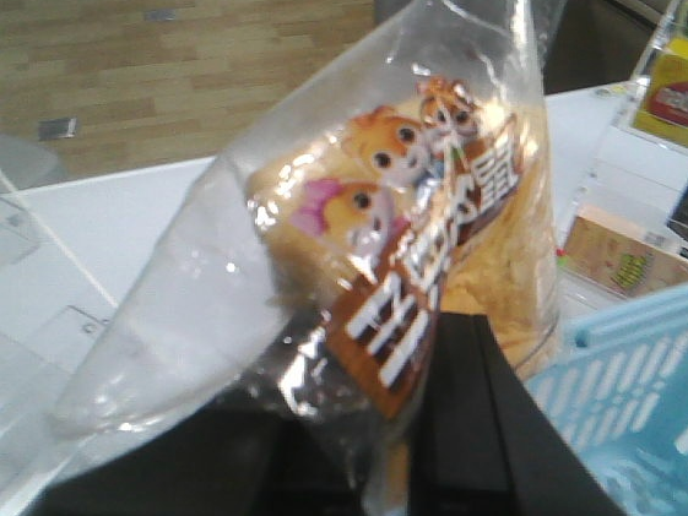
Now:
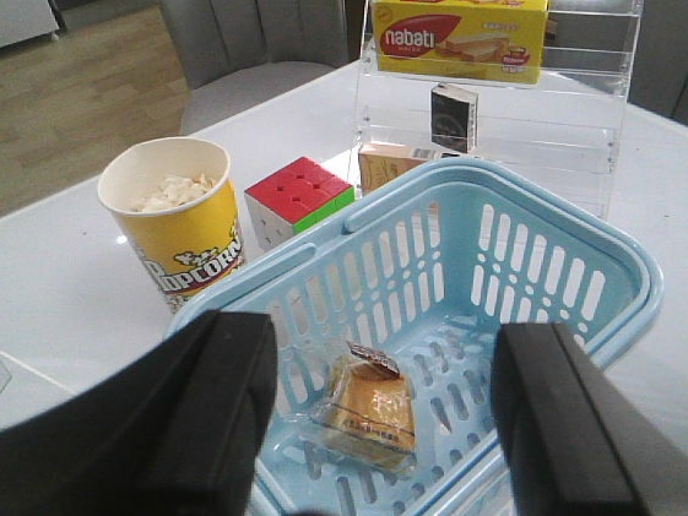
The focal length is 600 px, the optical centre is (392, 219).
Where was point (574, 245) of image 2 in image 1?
out of view
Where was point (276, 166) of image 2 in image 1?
hidden
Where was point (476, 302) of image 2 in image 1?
[682, 450]
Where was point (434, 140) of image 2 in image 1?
[671, 226]
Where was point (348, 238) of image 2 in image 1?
[583, 352]
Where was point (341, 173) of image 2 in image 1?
hidden
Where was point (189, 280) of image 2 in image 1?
hidden
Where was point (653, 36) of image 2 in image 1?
out of view
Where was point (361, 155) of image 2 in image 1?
[578, 217]
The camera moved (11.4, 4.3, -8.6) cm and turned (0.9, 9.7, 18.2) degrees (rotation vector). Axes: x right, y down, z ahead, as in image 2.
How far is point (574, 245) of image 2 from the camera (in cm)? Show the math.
In image 1: out of view, so can't triangulate
Estimated depth: about 47.5 cm
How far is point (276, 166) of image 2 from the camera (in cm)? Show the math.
In image 1: hidden, so can't triangulate
Estimated depth: about 85.9 cm
